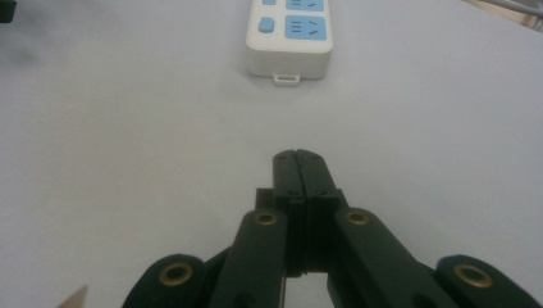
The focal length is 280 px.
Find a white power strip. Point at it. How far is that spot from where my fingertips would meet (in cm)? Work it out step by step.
Where the fingertips would meet: at (292, 175), depth ≈ 11.2 cm
White power strip: at (288, 32), depth ≈ 22.9 cm
Forward = object depth - fingertip depth = 22.9 - 11.2 = 11.7 cm
Right of the fingertips ≈ 0.6 cm
Down from the fingertips ≈ -10.9 cm
Total distance = √(forward² + right² + down²) = √(11.7² + 0.6² + (-10.9)²) = 16.0 cm
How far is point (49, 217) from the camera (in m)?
0.169
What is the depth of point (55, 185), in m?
0.180
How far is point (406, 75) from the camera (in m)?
0.249
